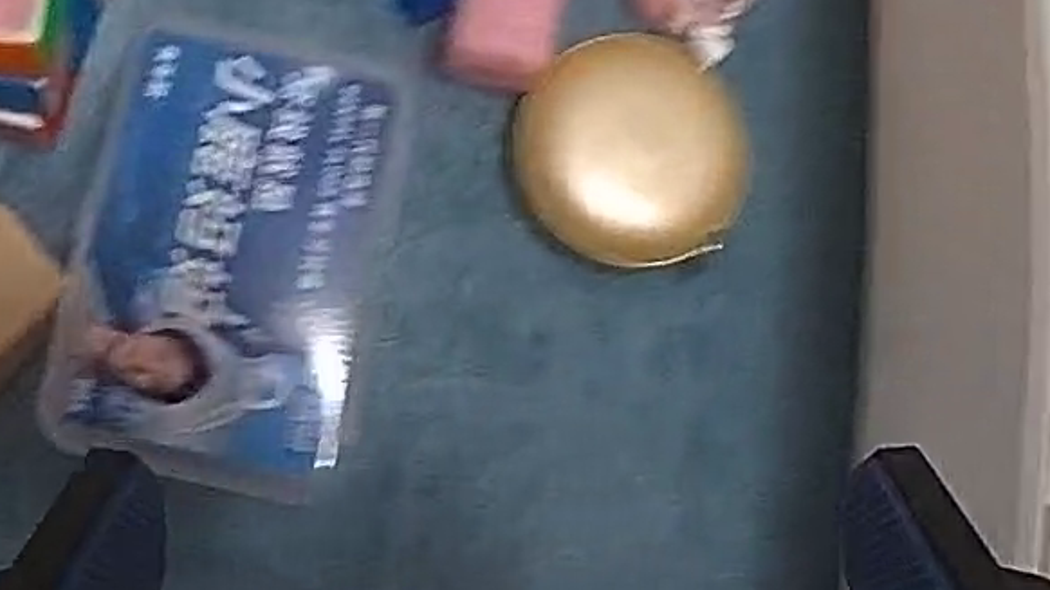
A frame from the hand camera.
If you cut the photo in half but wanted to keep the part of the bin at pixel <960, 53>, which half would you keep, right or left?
right
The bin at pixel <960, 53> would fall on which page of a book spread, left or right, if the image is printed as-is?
right
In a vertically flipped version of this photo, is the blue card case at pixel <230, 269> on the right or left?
left
